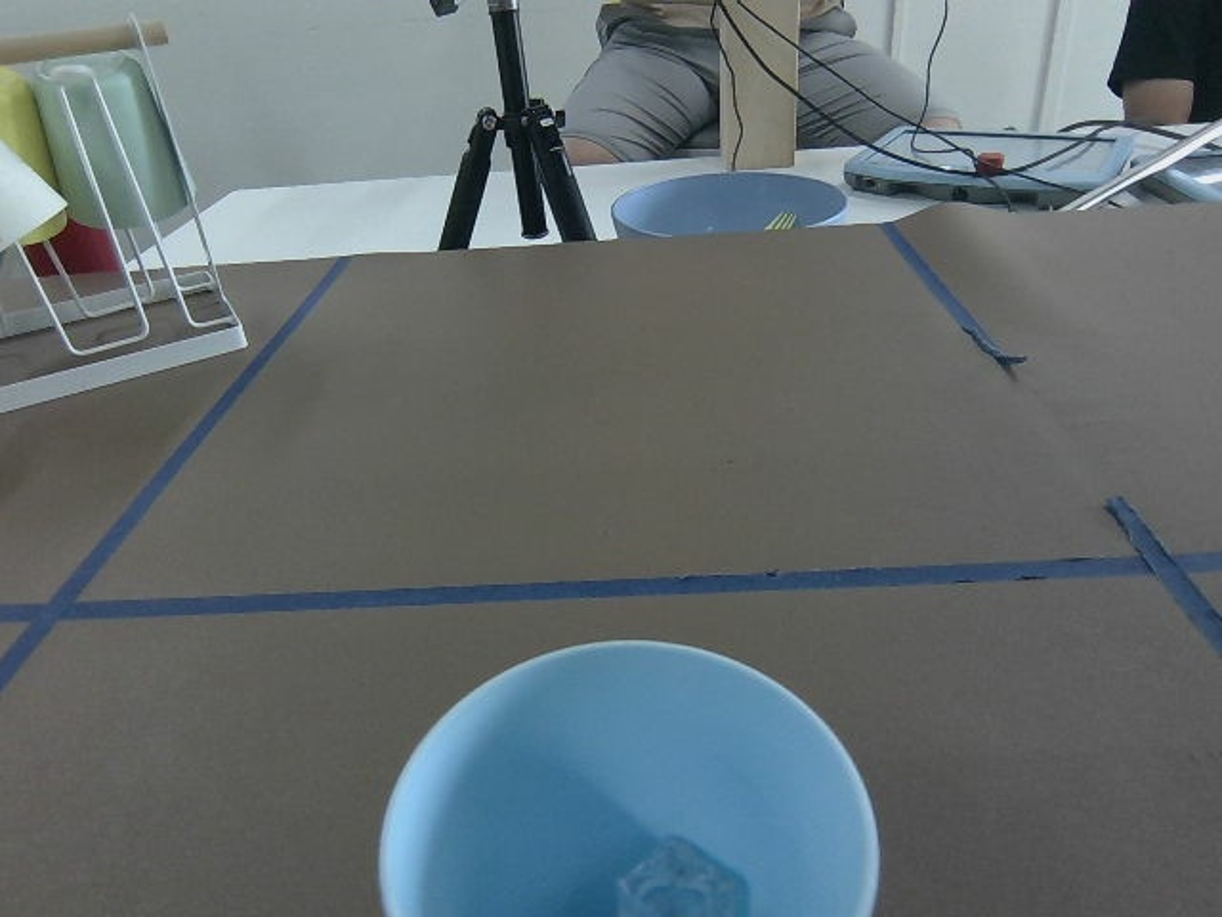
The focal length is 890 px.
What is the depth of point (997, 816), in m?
0.23
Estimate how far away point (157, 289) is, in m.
0.61
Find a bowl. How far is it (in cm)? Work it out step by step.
Pixel: (718, 201)
Endpoints: (611, 210), (843, 193)
Span in pixels = √((843 - 611)² + (210 - 193)²) = 233 px
Actual span ≈ 19.6 cm
Depth = focal length × actual span / span in pixels = 890 × 19.6 / 233 = 74.9 cm
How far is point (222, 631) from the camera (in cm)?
31.8
